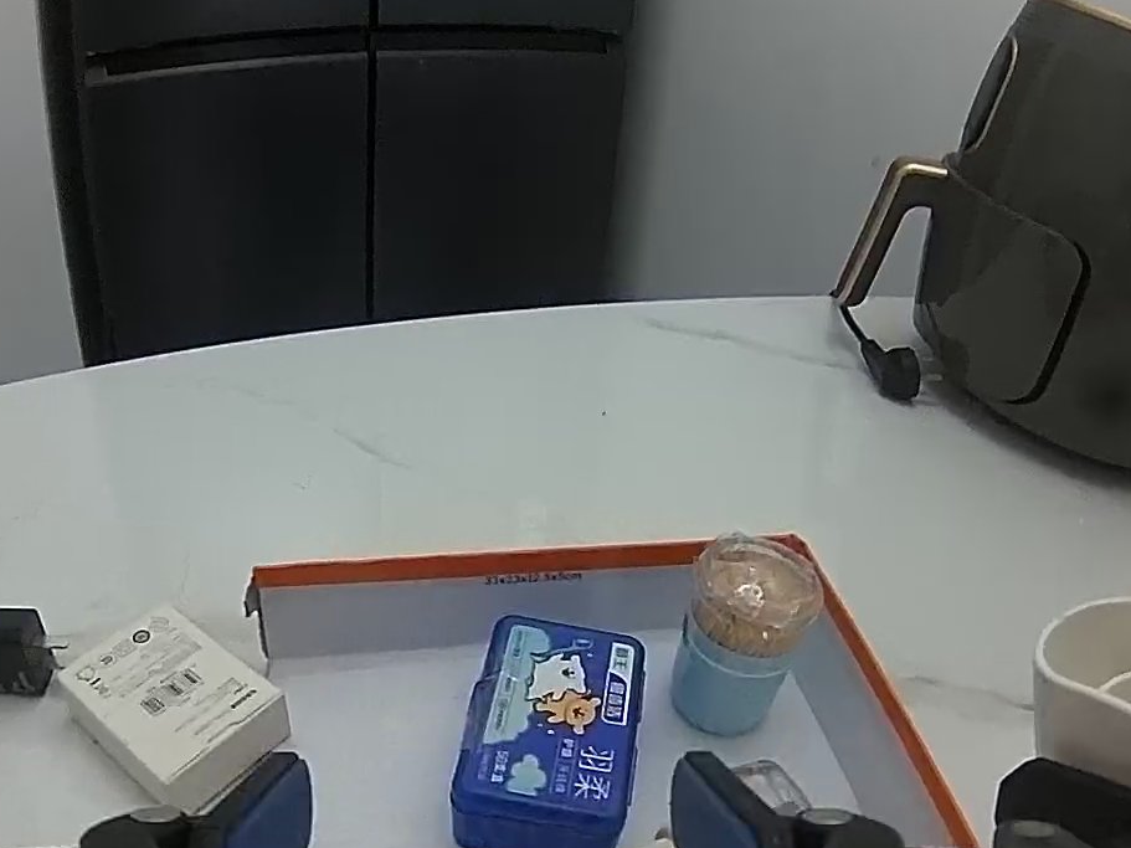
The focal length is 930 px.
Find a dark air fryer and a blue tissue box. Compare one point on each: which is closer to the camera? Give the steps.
Dark air fryer: at (1119, 247), depth ~ 43.3 cm
Blue tissue box: at (548, 740), depth ~ 30.0 cm
Comparison: 30.0 < 43.3
Closer to the camera: blue tissue box
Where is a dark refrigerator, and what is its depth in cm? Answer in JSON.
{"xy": [348, 24], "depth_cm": 107.5}
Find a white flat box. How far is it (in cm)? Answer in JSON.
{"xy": [174, 713], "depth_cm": 30.7}
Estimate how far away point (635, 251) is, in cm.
145.2
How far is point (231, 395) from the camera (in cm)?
51.6
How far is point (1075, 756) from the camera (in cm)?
12.5
